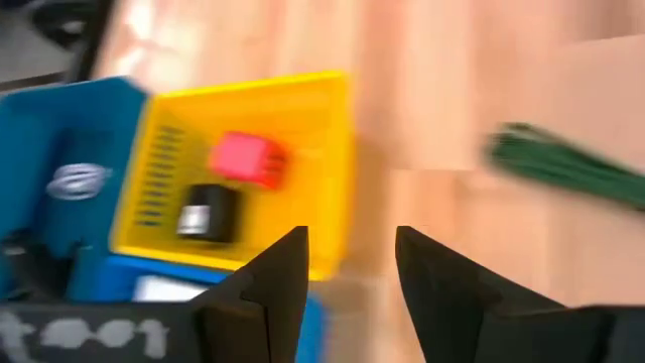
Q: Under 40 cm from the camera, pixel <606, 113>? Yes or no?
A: yes
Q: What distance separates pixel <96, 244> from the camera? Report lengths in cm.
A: About 21.0 cm.
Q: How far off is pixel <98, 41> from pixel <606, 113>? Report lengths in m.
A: That's roughly 0.489 m.
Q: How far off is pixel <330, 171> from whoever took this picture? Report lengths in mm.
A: It's about 168 mm away.
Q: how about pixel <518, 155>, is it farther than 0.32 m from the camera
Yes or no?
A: no
